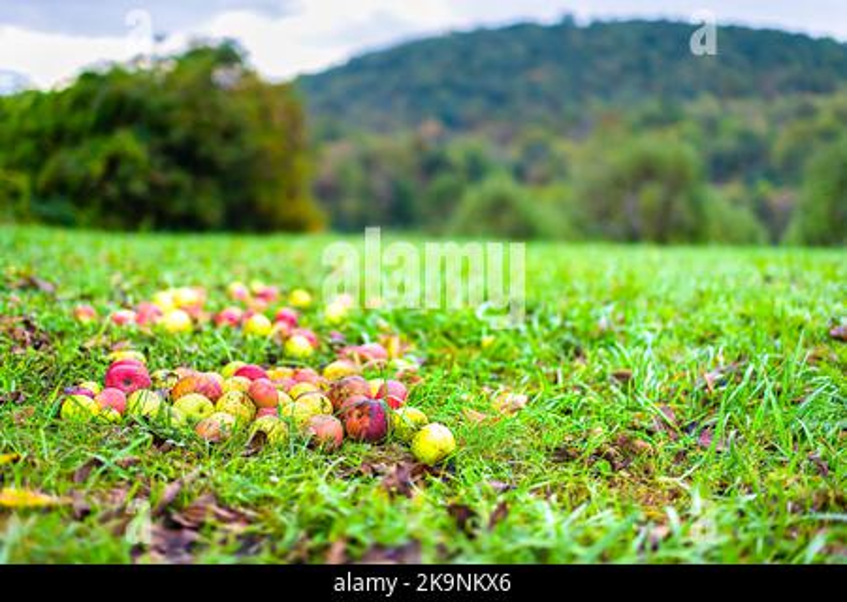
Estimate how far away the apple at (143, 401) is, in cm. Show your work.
Endpoints: (126, 403), (163, 403)
Physical size: about 12.2 cm
Size in the image = 163 - 126 = 37 px
Focal length: about 680 px
Distance = focal length * physical size / size in the image = 680 * 12.2 / 37 = 224.2 cm
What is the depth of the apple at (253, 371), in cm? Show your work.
Endpoints: (236, 369), (268, 377)
Physical size: about 12.7 cm
Size in the image = sqrt((268 - 236)^2 + (377 - 369)^2) = 33 px
Distance = focal length * physical size / size in the image = 680 * 12.7 / 33 = 261.7 cm
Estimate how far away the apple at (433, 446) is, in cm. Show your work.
Endpoints: (410, 444), (456, 444)
Physical size: about 14.4 cm
Size in the image = 456 - 410 = 46 px
Distance = focal length * physical size / size in the image = 680 * 14.4 / 46 = 212.9 cm
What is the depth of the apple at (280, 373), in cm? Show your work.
Endpoints: (268, 375), (293, 370)
Physical size: about 10.4 cm
Size in the image = sqrt((293 - 268)^2 + (375 - 370)^2) = 25 px
Distance = focal length * physical size / size in the image = 680 * 10.4 / 25 = 282.9 cm
